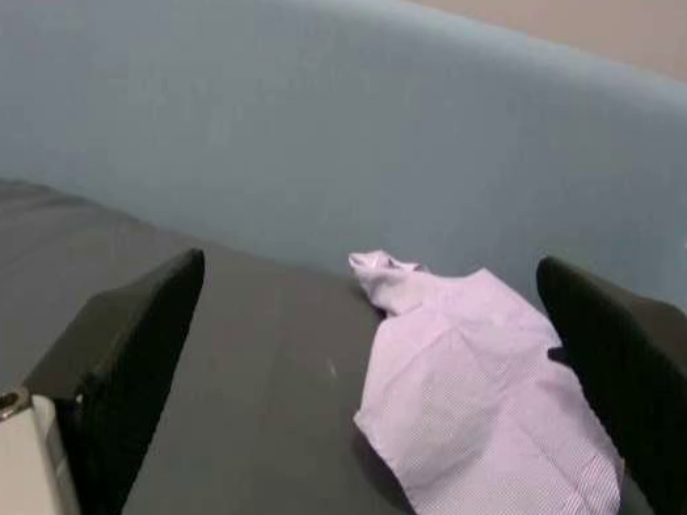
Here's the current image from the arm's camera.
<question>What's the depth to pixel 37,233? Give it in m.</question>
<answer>It's roughly 0.660 m from the lens.</answer>
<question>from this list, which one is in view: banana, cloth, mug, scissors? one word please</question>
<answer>cloth</answer>
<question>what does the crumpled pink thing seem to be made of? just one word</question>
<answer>fabric</answer>
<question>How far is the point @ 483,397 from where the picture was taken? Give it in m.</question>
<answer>Looks like 0.423 m.</answer>
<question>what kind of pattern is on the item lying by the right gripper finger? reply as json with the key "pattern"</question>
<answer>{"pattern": "fine stripes"}</answer>
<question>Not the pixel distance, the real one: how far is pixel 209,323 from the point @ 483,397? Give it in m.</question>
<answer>It comes to 0.356 m.</answer>
